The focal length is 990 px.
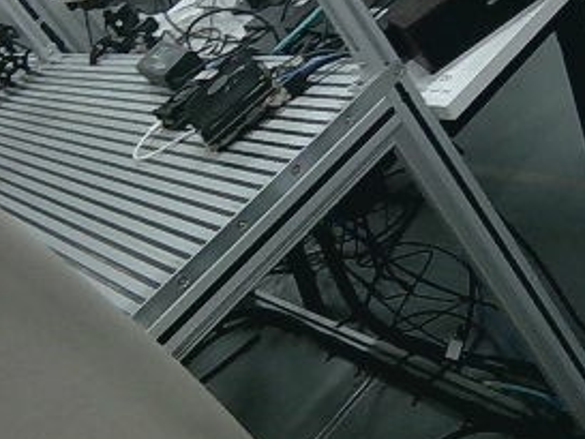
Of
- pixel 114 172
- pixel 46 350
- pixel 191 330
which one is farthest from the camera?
pixel 114 172

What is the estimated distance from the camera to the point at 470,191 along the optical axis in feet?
3.64

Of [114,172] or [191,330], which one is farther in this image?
[114,172]

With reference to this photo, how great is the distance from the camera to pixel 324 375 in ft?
6.42

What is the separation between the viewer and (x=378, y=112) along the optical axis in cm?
103.2

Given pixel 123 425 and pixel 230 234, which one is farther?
pixel 230 234

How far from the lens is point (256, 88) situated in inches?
43.84

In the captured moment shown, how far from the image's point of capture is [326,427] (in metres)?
1.83

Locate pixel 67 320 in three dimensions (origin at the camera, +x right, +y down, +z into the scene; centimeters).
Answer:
(-19.0, 8.5, 86.1)

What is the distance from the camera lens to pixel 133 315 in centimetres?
93.8

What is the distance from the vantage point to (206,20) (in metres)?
1.83

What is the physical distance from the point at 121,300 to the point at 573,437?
2.571 feet

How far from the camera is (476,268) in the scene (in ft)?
3.81

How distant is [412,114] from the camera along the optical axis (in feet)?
3.46

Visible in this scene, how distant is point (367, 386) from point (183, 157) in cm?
82.5

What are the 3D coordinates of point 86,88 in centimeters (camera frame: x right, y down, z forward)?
(-34.5, -22.0, 168.6)

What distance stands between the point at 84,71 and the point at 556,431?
101.0cm

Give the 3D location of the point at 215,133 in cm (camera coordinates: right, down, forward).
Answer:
(-8.6, -9.6, 111.1)

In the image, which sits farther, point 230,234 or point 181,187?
point 181,187

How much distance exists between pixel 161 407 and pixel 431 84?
46.7 cm

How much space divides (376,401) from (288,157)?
90.2 centimetres

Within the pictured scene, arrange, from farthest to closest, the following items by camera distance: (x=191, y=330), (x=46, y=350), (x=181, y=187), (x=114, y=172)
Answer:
(x=114, y=172)
(x=181, y=187)
(x=191, y=330)
(x=46, y=350)

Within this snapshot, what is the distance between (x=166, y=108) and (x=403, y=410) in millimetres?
761
